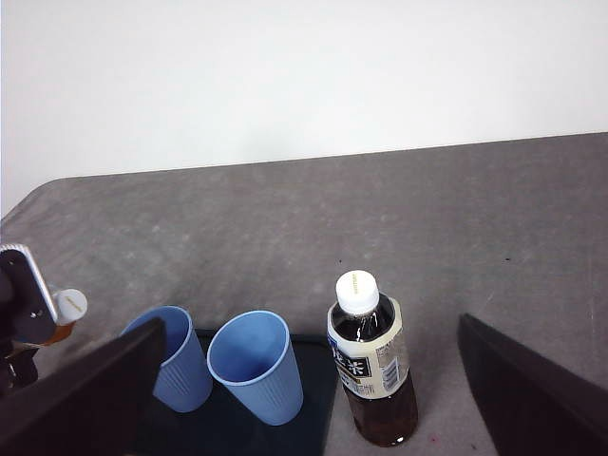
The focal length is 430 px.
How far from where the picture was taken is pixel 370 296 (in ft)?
1.016

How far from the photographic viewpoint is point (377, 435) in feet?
1.340

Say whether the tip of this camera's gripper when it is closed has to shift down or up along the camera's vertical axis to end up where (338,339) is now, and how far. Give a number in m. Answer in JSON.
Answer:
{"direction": "down", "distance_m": 0.056}

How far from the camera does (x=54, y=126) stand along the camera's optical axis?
0.912 meters

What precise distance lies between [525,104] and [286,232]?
17.46 inches

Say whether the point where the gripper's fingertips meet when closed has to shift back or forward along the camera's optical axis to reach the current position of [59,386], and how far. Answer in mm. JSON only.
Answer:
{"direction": "back", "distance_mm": 39}

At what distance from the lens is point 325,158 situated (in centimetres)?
83.6

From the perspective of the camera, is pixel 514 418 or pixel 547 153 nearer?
pixel 514 418

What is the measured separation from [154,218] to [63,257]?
0.555 ft

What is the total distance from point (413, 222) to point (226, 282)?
29.5 centimetres

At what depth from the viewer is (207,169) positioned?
900 mm

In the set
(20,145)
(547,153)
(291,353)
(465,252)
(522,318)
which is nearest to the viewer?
(291,353)

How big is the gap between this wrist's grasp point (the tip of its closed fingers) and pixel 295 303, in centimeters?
46.4

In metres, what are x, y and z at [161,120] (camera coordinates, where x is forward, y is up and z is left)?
(0.855, 0.212, 0.299)

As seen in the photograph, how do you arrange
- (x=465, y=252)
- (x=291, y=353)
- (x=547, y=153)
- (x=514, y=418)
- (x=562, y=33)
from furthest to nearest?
(x=547, y=153)
(x=562, y=33)
(x=465, y=252)
(x=291, y=353)
(x=514, y=418)

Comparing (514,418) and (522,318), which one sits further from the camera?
(522,318)

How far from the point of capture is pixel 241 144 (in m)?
0.859

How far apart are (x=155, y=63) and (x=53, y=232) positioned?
1.256 feet

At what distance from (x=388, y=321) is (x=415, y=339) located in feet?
0.659

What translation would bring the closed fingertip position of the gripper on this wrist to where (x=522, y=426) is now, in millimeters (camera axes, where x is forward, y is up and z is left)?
(-32, -13, -44)

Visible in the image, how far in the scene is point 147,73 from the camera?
79.5 centimetres

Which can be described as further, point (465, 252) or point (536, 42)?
point (536, 42)

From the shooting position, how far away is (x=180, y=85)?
31.43 inches

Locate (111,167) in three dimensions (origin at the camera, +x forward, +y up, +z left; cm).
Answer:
(95.8, 13.1, 44.5)

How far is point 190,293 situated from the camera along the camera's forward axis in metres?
0.638

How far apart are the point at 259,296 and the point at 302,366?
134 mm

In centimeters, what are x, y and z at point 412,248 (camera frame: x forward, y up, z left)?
(60.9, -3.1, -14.4)
